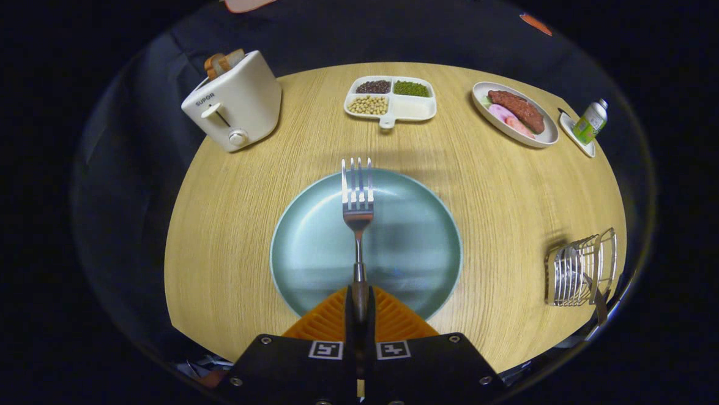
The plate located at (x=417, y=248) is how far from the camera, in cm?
21.1

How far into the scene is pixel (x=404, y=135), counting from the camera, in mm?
293

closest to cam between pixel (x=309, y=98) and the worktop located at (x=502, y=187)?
worktop located at (x=502, y=187)

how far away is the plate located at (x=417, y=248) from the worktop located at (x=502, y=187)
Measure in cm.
16.2

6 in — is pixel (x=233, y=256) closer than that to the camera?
Nope

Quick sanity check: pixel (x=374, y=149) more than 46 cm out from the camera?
Nope

